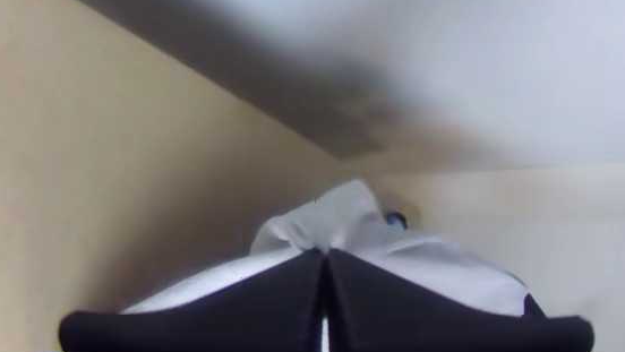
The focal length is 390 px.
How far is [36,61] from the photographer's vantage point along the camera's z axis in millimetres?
257

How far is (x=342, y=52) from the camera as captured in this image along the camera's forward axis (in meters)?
0.662

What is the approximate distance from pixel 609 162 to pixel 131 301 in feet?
3.980

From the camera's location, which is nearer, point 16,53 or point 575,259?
point 16,53

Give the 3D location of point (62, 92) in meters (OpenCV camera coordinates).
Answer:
(-0.214, -0.069, 0.280)

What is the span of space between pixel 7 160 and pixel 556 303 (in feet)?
7.120

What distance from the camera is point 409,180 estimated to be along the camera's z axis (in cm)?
133.3

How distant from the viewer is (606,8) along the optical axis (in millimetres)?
402

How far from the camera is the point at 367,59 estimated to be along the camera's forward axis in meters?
0.670

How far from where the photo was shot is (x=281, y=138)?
1.708ft

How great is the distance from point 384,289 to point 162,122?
1.154 feet

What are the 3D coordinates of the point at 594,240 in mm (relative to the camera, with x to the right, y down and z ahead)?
(1450, 354, 1614)

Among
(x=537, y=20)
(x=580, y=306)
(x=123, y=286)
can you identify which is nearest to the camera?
(x=123, y=286)

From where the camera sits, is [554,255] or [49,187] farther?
[554,255]

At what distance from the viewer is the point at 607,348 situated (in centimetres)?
144.1

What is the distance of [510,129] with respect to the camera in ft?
2.780

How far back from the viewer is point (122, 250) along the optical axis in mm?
325

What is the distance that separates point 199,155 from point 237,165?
0.056m

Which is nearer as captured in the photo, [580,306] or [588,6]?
[588,6]

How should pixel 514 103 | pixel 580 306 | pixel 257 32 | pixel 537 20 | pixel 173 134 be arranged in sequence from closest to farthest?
pixel 173 134 < pixel 537 20 < pixel 257 32 < pixel 514 103 < pixel 580 306

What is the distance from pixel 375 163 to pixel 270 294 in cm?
121.6

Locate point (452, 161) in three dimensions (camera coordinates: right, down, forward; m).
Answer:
(0.423, -0.042, 1.132)

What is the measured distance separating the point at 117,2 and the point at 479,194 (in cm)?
113.7
